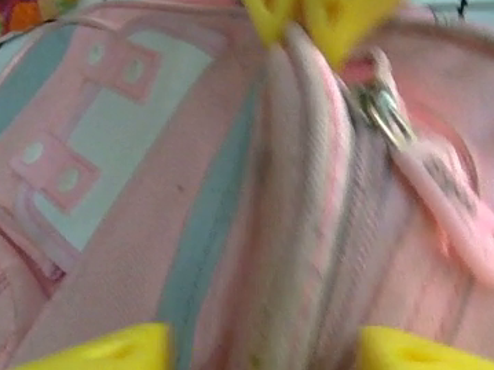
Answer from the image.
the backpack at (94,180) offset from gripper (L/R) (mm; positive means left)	70
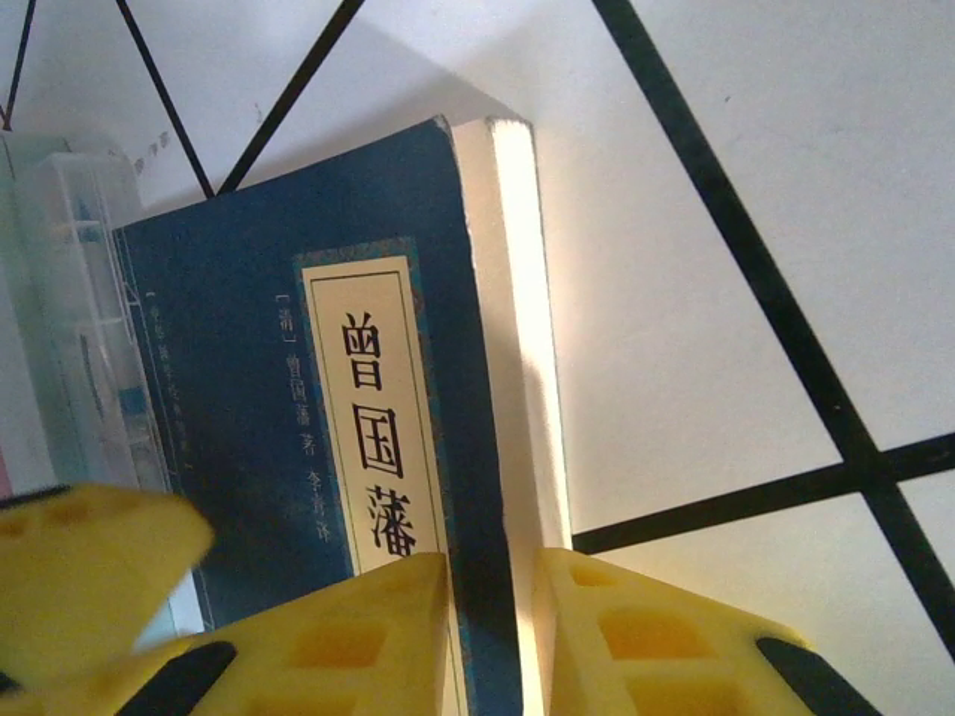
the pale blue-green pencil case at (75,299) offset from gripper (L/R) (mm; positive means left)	117
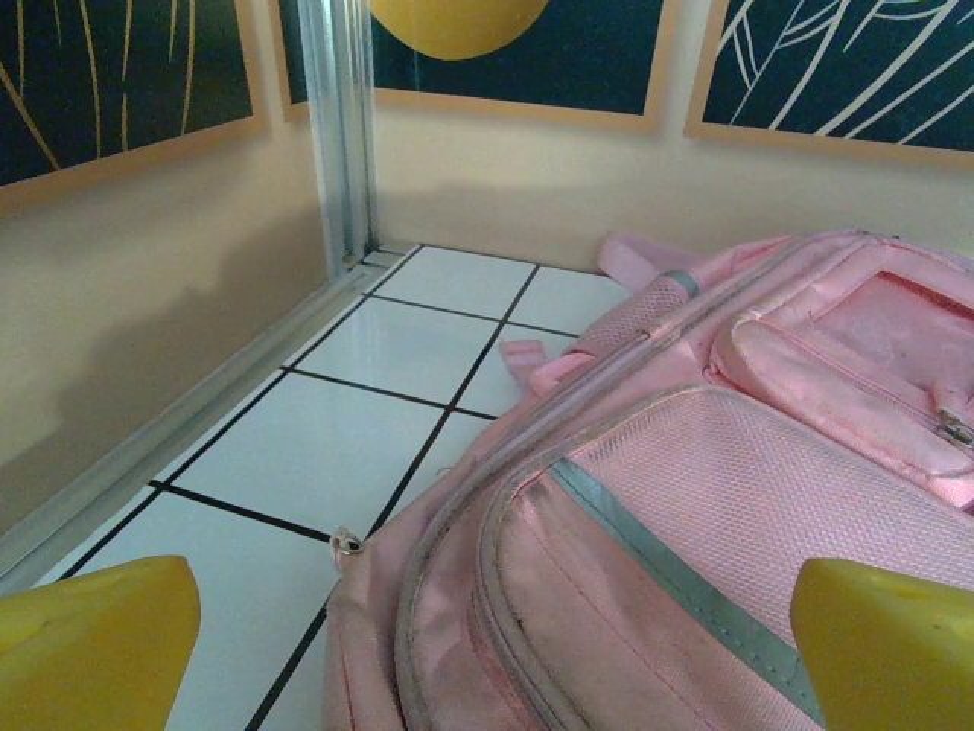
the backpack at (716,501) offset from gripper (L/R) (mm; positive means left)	-71
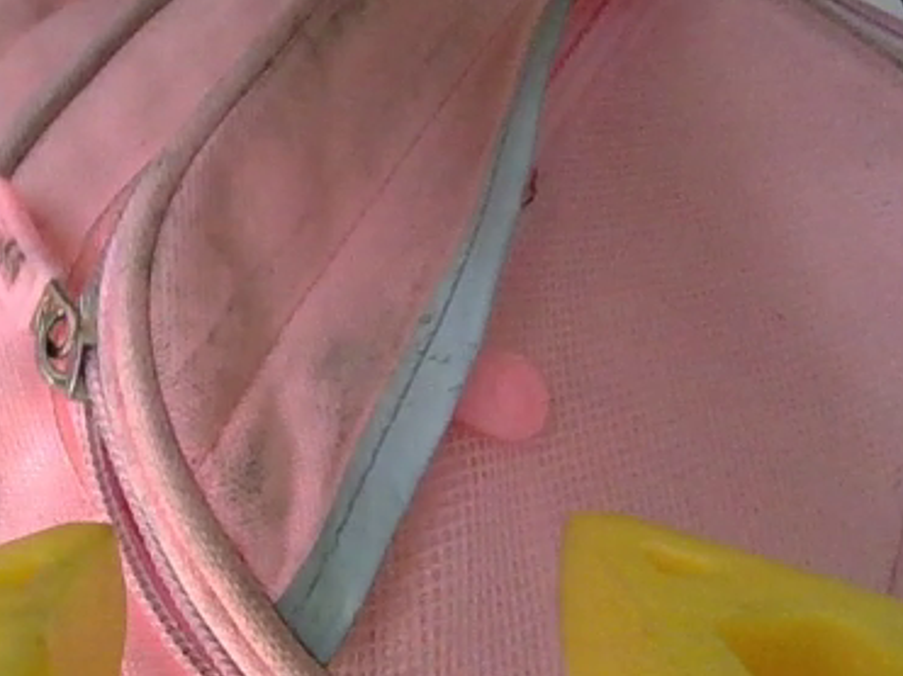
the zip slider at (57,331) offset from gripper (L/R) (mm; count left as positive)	36
